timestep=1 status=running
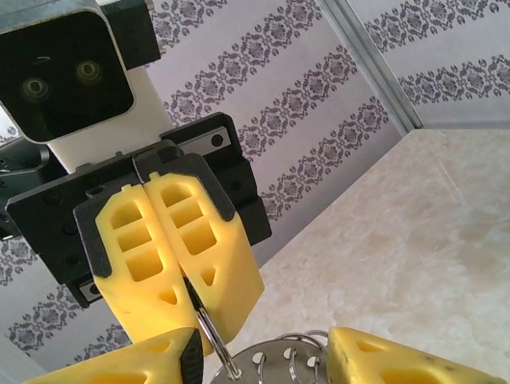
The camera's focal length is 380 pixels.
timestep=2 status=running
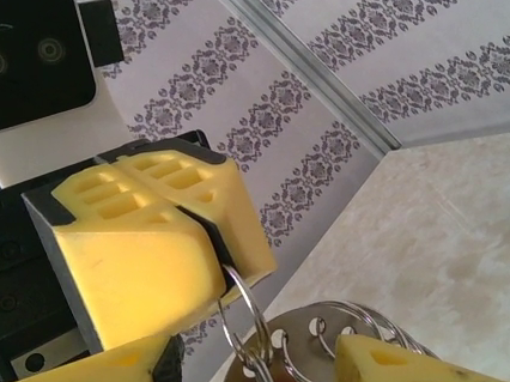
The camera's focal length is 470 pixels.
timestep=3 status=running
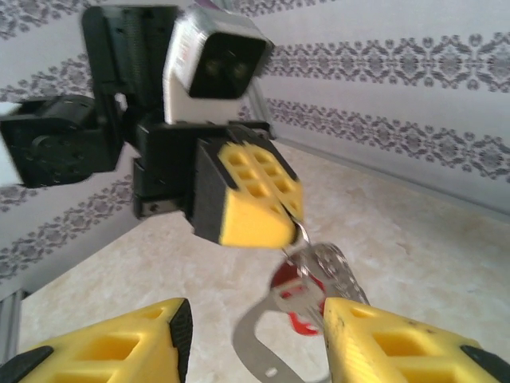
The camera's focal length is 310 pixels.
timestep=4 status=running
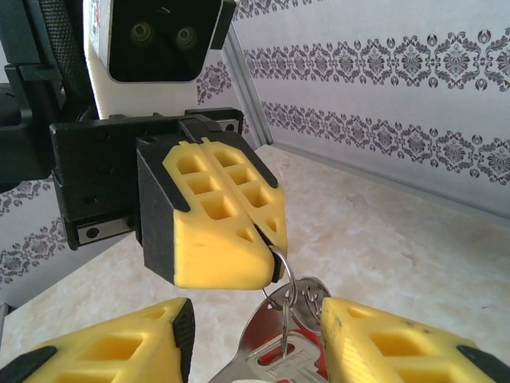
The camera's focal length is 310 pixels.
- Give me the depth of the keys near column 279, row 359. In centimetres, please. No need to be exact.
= 11
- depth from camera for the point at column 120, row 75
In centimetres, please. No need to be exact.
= 13
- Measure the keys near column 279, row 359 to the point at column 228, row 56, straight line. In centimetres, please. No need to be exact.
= 78
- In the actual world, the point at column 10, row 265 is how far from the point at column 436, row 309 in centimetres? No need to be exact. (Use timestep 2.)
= 42
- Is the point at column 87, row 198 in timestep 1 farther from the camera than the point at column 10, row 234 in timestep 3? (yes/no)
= no
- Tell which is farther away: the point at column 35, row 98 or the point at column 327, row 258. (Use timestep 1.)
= point at column 327, row 258
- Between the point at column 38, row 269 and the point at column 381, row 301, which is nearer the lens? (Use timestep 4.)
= point at column 381, row 301
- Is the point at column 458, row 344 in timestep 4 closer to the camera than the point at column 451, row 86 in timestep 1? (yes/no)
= yes
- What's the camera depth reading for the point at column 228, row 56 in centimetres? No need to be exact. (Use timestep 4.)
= 77
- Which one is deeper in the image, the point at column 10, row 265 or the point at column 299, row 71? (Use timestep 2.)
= point at column 299, row 71
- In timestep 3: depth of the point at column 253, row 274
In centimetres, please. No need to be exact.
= 52
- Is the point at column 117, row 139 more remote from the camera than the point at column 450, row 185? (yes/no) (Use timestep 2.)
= no
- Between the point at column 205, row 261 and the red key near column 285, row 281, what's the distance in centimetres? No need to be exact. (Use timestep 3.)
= 44
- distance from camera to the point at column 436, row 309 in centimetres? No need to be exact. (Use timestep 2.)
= 47
